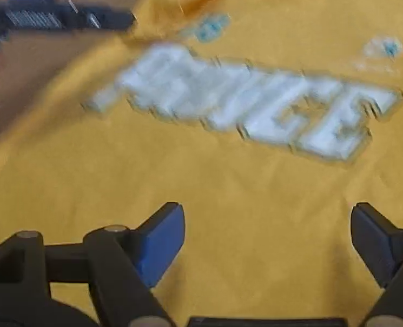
What's the distance to point column 399, row 121 from the camera position?
Estimated at 8.1 in.

Depth reading at point column 112, row 150?
About 10.8 in.

Is point column 315, row 129 or is point column 127, row 90 the farther one from the camera?
That's point column 127, row 90.

Tell me which of the yellow T-shirt at pixel column 270, row 194 and point column 132, row 247 is more distant from the lens.
The yellow T-shirt at pixel column 270, row 194 is the more distant one.

What's the z-distance of point column 196, row 72 from the camera?
It's 12.0 in away.

What's the camera depth reading for point column 293, row 285?
Maybe 6.6 in.

How far is the yellow T-shirt at pixel column 270, row 194 from point column 293, row 285?
About 2.2 in apart.

What is the true 3D distance from point column 196, row 72 to point column 132, row 247?
About 8.9 in apart.

